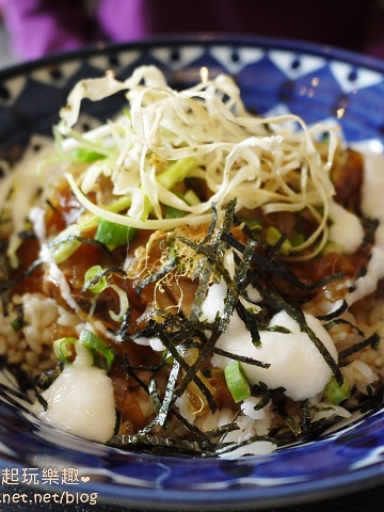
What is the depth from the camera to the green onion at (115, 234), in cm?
27.6
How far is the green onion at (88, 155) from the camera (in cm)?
30.8
